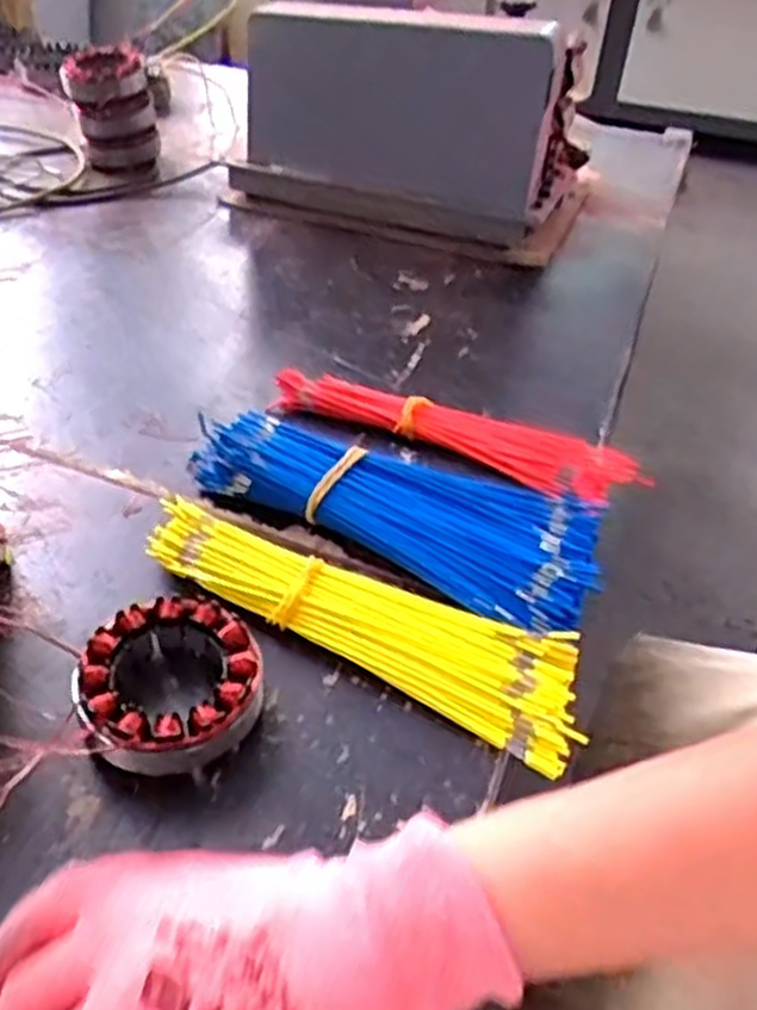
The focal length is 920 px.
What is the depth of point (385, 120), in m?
0.837
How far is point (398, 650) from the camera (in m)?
0.485
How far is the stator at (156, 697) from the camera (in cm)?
44.7
